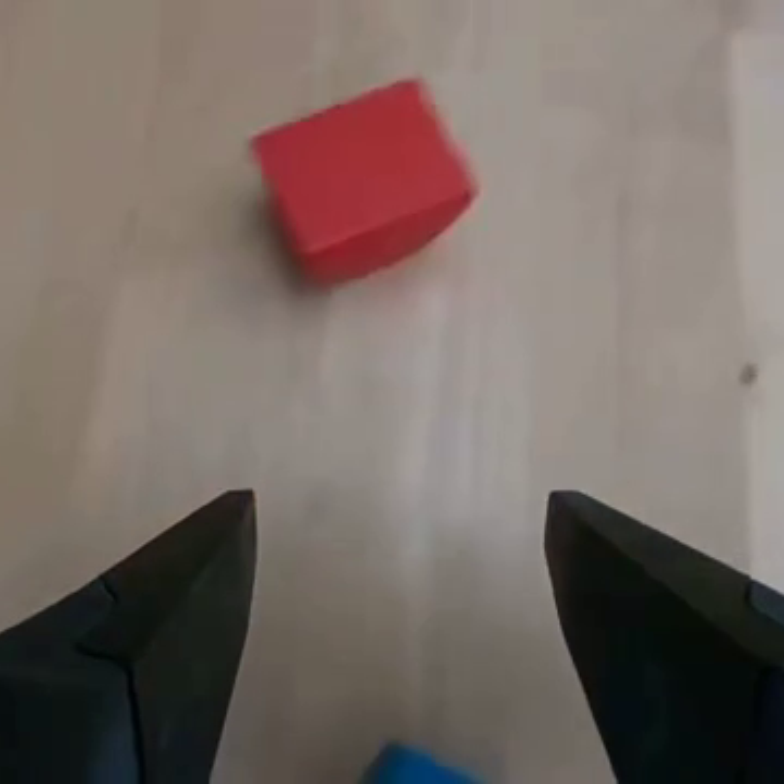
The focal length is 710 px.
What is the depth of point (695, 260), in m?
0.161
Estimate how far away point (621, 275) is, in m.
0.160
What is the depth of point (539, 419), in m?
0.151
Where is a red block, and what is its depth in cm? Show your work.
Location: (366, 177)
Endpoints: (279, 217), (456, 150)
Size in pixels = sqrt((456 - 279)^2 + (217 - 150)^2) = 189 px
True size: about 3.8 cm
Depth = focal length * true size / size in pixels = 710 * 3.8 / 189 = 14.3 cm
